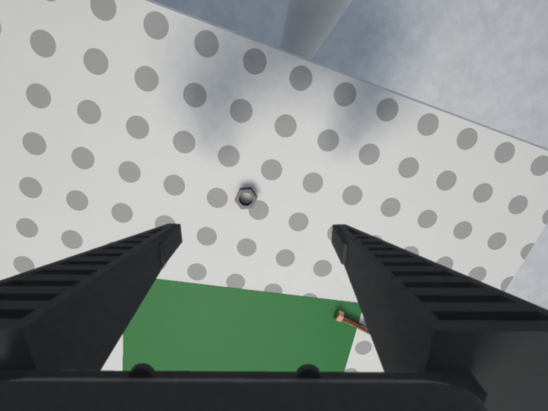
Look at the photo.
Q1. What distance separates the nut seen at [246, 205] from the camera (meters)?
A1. The nut seen at [246, 205] sits about 0.219 meters away.

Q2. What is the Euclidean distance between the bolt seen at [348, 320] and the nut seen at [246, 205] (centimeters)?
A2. Estimated: 14.7 centimeters.

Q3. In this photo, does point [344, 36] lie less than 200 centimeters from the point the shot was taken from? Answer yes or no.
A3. yes

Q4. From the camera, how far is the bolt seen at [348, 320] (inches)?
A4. The camera is 9.9 inches from the bolt seen at [348, 320].

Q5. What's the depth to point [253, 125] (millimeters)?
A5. I'd estimate 208 millimeters.

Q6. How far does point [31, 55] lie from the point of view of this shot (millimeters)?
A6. 189 millimeters, roughly.

